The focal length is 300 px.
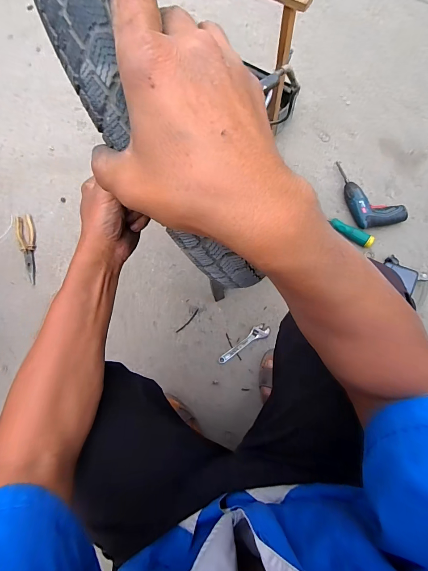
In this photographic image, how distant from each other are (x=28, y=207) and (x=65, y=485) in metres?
0.74

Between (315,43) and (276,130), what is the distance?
279mm

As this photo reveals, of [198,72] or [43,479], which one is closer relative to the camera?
[198,72]

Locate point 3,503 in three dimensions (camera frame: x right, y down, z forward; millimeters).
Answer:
(-177, 184, 253)

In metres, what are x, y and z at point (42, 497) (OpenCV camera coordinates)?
(-0.154, 0.190, 0.269)

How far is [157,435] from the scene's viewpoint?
1.417 ft

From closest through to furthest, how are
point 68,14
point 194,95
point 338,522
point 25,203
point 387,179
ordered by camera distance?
point 194,95, point 68,14, point 338,522, point 387,179, point 25,203

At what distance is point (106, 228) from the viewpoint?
33.7cm

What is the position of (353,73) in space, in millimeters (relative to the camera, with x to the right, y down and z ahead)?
(362, -550, 778)

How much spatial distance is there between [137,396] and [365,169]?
73.0 cm

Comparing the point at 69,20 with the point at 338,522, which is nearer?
the point at 69,20

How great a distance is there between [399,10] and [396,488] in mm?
1087

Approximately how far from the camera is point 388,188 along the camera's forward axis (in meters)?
0.72

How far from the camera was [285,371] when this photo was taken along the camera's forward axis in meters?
0.41

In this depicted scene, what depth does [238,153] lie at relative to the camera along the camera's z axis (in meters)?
0.15

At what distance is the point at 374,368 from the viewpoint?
0.23 metres

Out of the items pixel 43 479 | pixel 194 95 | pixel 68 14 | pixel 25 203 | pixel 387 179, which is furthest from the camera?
pixel 25 203

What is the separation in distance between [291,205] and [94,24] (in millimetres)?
144

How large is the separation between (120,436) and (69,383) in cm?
13.4

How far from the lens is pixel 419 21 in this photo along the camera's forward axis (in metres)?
0.76

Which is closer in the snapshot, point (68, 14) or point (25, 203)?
point (68, 14)

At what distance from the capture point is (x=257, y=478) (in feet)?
1.31

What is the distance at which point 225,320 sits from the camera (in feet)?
2.38
